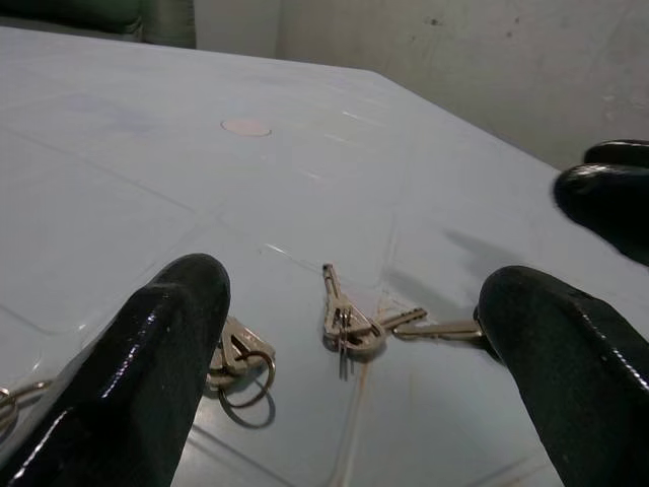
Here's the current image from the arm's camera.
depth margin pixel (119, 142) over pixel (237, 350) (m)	0.160
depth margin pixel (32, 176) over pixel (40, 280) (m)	0.076
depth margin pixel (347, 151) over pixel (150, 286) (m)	0.346
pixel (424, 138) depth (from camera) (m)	0.529
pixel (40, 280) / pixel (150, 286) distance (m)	0.144
